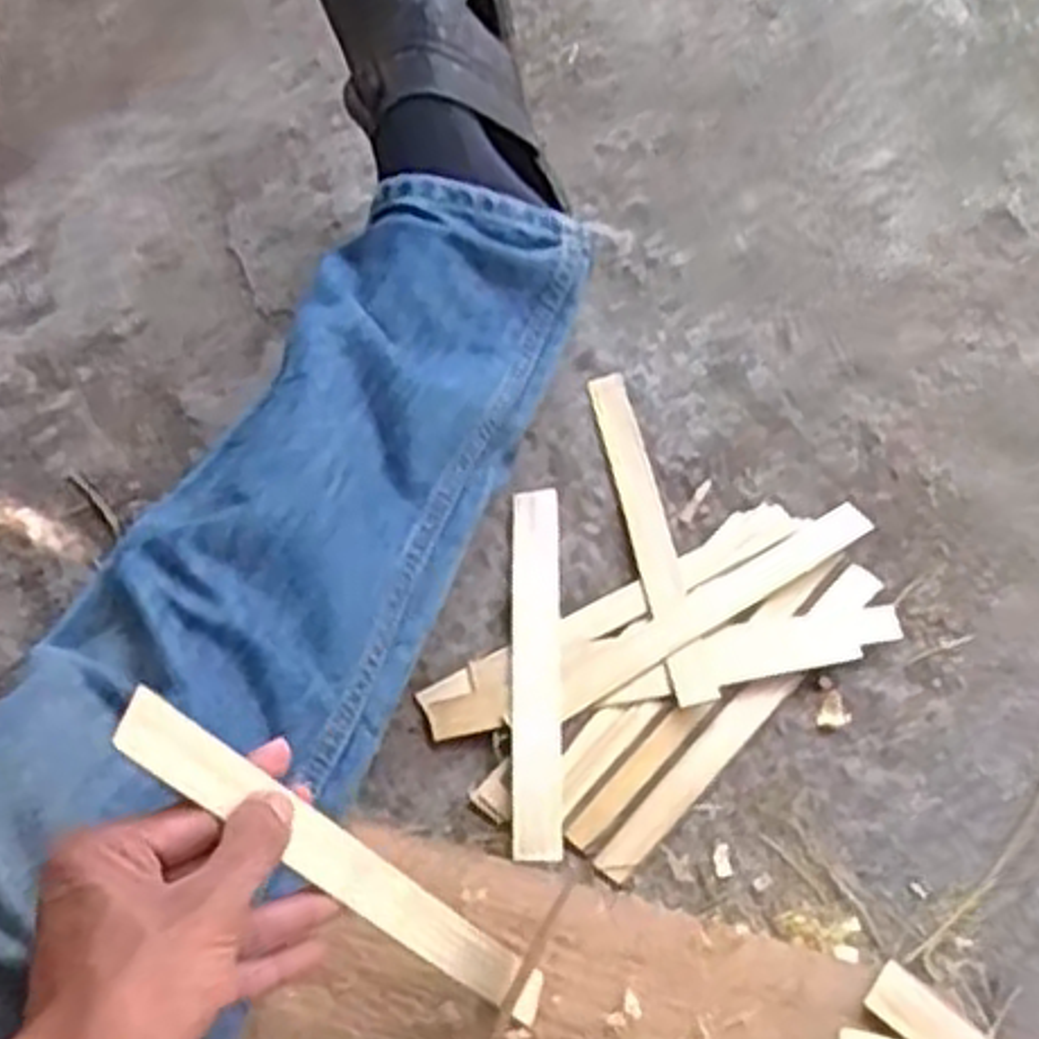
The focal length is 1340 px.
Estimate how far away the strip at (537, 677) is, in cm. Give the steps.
Endpoints: (537, 490), (534, 864)
True size ≈ 20.0 cm
Size in pixels = √((537 - 534)² + (864 - 490)²) = 374 px
Depth = focal length · true size / size in pixels = 1340 · 20.0 / 374 = 71.7 cm
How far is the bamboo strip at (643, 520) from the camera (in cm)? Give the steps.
Endpoints: (606, 375), (695, 706)
True size ≈ 19.2 cm
Size in pixels = √((695 - 606)² + (706 - 375)²) = 343 px
Depth = focal length · true size / size in pixels = 1340 · 19.2 / 343 = 75.0 cm
